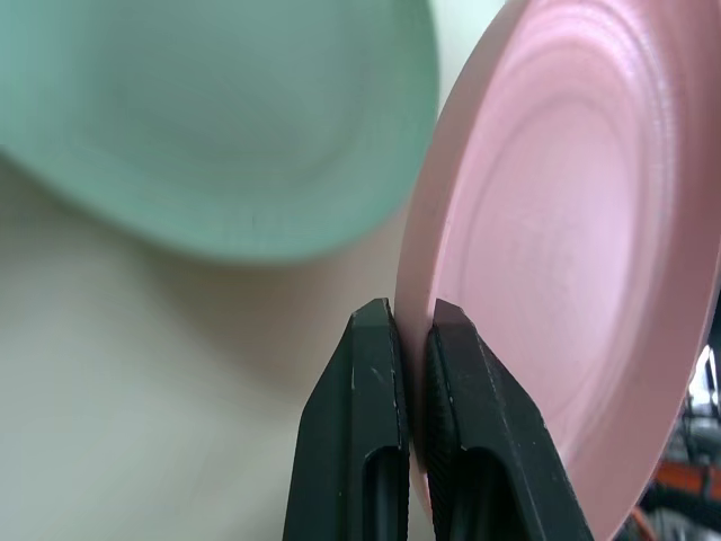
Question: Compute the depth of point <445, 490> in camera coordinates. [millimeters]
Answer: 65 mm

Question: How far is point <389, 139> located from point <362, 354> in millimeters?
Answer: 154 mm

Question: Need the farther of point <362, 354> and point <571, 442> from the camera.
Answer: point <571, 442>

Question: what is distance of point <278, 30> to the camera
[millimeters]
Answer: 172 mm

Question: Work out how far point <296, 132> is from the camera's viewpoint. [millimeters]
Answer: 173 mm

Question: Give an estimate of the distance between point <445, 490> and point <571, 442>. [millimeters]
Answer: 139 mm

